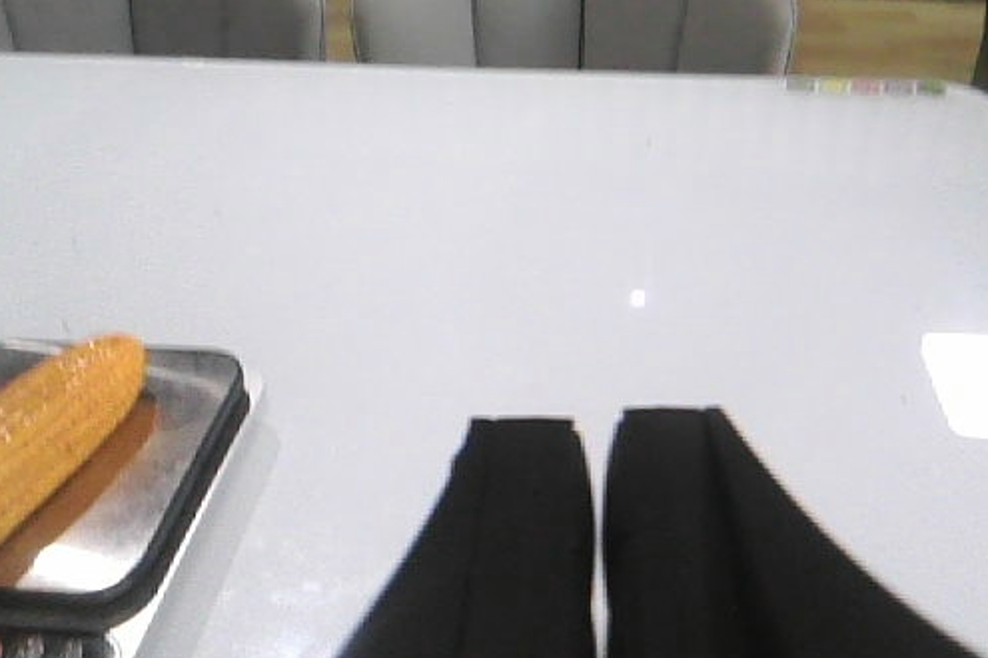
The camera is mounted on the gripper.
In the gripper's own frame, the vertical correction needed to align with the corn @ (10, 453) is 14 cm down.
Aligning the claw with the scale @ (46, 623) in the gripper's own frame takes 20 cm left and 20 cm down.
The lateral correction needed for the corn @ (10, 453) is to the left.
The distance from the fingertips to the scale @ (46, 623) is 34 cm.
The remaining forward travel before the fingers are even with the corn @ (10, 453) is 22 cm.
